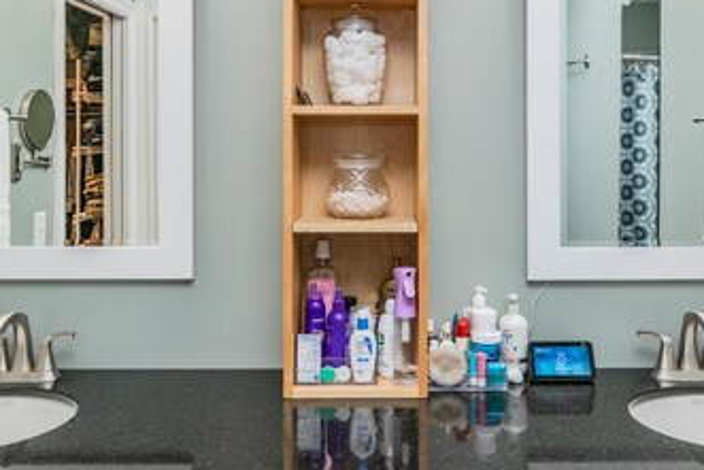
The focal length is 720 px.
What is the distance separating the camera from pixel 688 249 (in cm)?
171

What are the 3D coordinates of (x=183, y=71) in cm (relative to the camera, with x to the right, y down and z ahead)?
(-39, -38, 167)

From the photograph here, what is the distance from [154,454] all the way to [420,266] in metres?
0.62

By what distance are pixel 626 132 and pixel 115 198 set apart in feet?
3.96

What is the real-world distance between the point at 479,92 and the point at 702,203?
590 millimetres

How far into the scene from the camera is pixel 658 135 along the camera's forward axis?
5.45ft

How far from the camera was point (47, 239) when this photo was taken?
5.65 ft

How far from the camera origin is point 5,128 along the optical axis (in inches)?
66.7

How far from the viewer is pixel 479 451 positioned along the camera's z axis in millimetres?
1285

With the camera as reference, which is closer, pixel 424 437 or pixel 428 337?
pixel 424 437

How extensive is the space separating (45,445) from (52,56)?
0.87 m

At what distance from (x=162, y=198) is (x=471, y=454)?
90 cm

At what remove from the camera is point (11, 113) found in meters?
1.69

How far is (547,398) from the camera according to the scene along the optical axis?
5.12ft

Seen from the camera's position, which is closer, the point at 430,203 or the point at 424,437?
the point at 424,437

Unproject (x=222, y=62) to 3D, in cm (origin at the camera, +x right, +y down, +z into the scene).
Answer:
(-31, -41, 170)

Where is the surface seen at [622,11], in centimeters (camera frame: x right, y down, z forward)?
(63, -52, 164)

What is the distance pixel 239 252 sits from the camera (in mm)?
1742

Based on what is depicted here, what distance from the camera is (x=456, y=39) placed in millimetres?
1687

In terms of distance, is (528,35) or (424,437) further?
(528,35)

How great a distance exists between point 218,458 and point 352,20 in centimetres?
93
